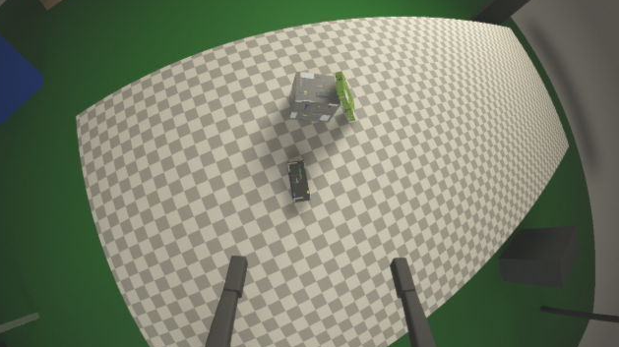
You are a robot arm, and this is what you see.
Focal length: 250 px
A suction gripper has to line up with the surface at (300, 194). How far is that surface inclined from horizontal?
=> 0 degrees
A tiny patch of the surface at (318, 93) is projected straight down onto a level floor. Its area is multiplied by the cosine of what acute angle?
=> 0 degrees
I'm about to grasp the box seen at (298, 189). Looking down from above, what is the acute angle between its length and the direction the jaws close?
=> 79 degrees
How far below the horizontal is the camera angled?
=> 72 degrees
